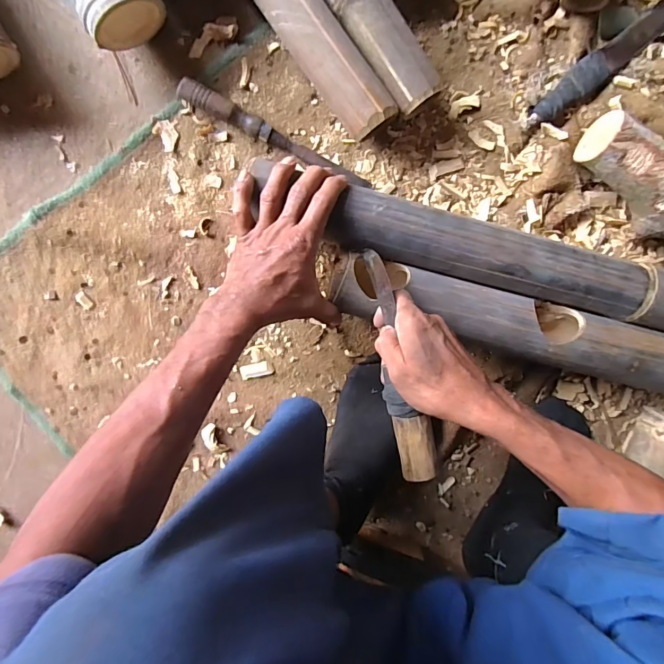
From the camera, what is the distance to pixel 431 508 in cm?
60.1

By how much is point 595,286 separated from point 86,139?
0.609 metres

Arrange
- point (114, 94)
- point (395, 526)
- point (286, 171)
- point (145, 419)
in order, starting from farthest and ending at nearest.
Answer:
point (395, 526) > point (114, 94) > point (286, 171) > point (145, 419)

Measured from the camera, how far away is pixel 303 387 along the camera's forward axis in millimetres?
561

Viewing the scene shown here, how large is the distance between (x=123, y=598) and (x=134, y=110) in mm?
508

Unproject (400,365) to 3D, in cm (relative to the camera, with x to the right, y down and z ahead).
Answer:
(6.4, 2.8, 38.4)

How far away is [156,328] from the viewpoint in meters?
0.544

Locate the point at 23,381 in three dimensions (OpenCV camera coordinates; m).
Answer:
(-0.374, 0.056, 0.552)

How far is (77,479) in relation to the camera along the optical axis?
0.319 metres

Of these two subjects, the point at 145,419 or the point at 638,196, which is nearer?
the point at 145,419

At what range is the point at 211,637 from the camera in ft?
0.492

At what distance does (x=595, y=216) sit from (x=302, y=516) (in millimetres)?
491

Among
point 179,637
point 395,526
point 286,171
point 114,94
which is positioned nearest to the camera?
point 179,637

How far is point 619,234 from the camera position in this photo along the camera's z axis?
0.511 metres

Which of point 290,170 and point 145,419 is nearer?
point 145,419

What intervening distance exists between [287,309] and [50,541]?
243mm

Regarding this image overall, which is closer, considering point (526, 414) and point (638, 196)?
point (526, 414)

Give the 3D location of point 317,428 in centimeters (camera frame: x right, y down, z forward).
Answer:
(-0.9, 7.5, 35.3)

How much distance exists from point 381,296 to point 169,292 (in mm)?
270

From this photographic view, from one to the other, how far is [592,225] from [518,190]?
4.19 inches

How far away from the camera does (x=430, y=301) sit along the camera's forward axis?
1.508 ft

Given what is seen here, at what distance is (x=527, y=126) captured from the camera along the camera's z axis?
478mm

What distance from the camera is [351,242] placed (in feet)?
1.519
